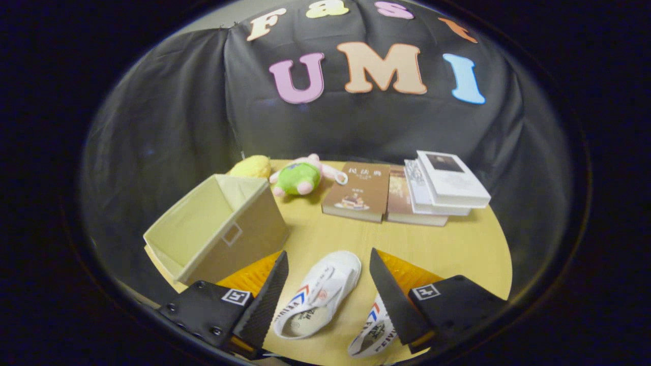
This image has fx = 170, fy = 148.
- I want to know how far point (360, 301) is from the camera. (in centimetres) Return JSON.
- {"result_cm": 22.3}
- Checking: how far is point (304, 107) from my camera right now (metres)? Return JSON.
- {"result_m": 0.715}
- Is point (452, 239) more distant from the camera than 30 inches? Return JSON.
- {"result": false}
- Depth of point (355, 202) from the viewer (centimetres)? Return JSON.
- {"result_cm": 41.4}
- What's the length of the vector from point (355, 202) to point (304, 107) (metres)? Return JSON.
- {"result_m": 0.609}
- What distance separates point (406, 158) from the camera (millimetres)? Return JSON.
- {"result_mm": 714}
